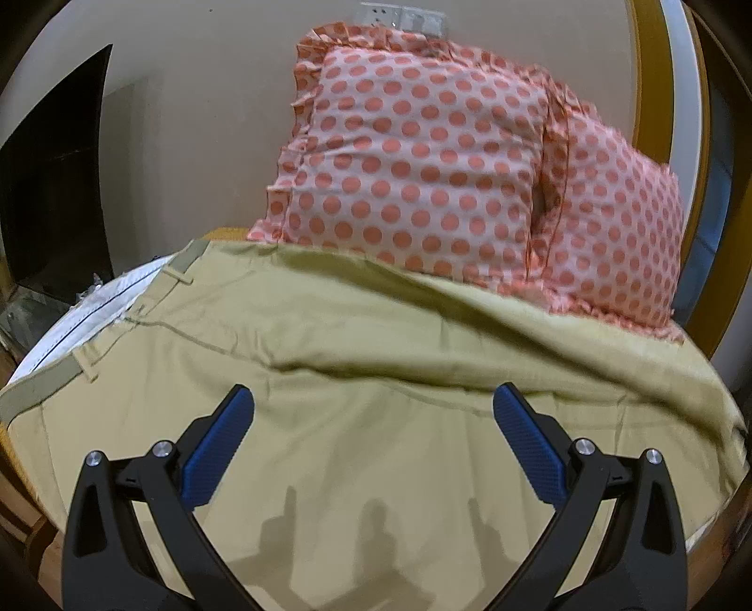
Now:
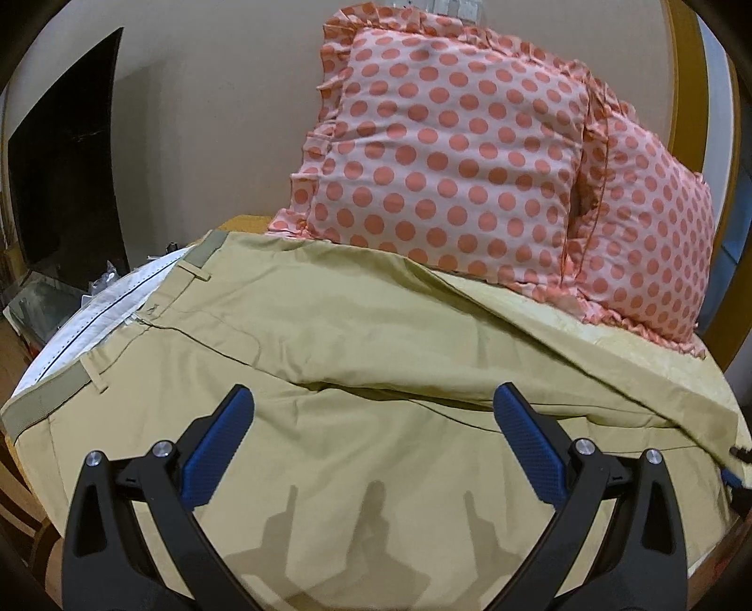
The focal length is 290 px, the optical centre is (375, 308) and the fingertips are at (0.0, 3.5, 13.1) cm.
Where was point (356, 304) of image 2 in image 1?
[326, 300]
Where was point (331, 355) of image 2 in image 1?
[300, 341]
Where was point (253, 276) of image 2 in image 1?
[232, 279]
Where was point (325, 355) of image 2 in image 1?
[295, 341]
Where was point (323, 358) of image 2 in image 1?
[293, 344]
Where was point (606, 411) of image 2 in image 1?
[577, 390]
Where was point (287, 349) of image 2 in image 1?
[262, 338]
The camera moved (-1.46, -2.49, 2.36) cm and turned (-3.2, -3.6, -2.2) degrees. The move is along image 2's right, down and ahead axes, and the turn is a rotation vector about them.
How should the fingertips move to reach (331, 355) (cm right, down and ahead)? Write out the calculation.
Match in image 1: (300, 341)
Lens distortion: small
Corrected for the turn = (300, 341) rotated by (3.2, 3.6, 2.2) degrees = (319, 322)
Disparity in y = 322 - 355 = -33 px
Pixels from centre = 322 - 308 = 14 px
Depth = (focal length * move down - pixels from centre * move ahead) / disparity = (290 * (-2.49) - 14 * 2.36) / (-33) = (-722.1 - 33.04) / (-33) = -755.14 / (-33) = 22.9 cm
Right of the camera ~ -3.6 cm
Down from the camera ~ 3.8 cm
From the fingertips = (right, down, depth) - fingertips = (-3.6, 3.8, 22.9) - (0.0, 3.5, 13.1) = (-3.6, 0.3, 9.8) cm
Between the fingers? no
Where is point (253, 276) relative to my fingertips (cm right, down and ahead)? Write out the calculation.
Match in image 1: (232, 279)
Lens distortion: too large to triangulate
Depth ~ 32.5 cm
Right of the camera ~ -14.6 cm
Down from the camera ~ -3.9 cm
From the fingertips = (right, down, depth) - fingertips = (-14.6, -3.9, 32.5) - (0.0, 3.5, 13.1) = (-14.6, -7.4, 19.4) cm
Between the fingers? no
